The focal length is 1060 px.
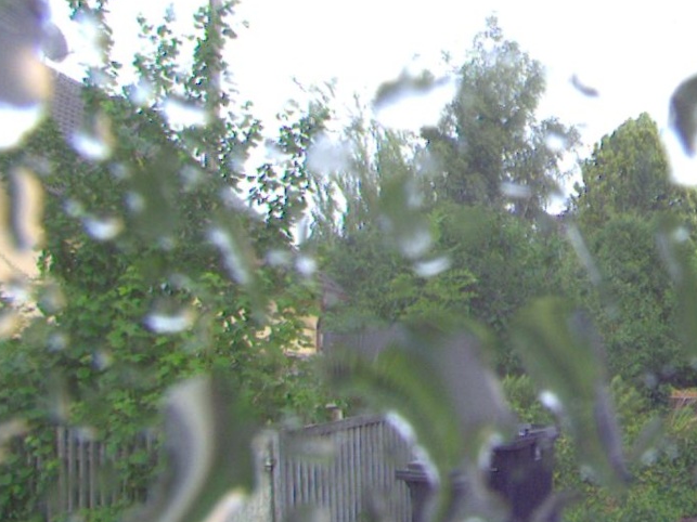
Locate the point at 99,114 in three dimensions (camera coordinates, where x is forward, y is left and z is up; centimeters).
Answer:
(807, 165, 95)

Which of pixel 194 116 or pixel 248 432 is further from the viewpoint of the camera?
pixel 194 116

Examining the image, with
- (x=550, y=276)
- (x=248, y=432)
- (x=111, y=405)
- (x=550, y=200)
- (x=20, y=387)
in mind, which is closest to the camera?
(x=248, y=432)

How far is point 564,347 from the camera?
45.8ft

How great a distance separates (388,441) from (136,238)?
84.7 inches

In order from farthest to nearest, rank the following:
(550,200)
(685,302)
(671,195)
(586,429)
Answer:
1. (550,200)
2. (671,195)
3. (685,302)
4. (586,429)

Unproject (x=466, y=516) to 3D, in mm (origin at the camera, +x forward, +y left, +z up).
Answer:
(6309, -701, -1469)

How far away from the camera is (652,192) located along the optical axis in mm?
30362

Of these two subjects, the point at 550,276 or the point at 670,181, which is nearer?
the point at 550,276

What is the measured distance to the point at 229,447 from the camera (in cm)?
646

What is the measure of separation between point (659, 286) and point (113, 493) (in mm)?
16213

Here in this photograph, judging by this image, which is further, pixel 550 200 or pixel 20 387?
pixel 550 200

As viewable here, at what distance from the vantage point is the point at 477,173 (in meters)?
43.2

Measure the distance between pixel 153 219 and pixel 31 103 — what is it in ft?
3.68

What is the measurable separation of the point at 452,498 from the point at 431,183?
134 feet

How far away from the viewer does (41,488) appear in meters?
7.37

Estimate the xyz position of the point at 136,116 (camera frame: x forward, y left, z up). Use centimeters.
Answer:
(783, 137, 92)

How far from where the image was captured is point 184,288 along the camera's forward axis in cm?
847

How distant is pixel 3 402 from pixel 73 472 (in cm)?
76

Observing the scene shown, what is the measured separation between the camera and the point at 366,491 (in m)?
7.15

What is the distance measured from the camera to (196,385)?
6.96 meters

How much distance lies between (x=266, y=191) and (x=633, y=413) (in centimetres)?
593

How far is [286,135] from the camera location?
8.74 metres
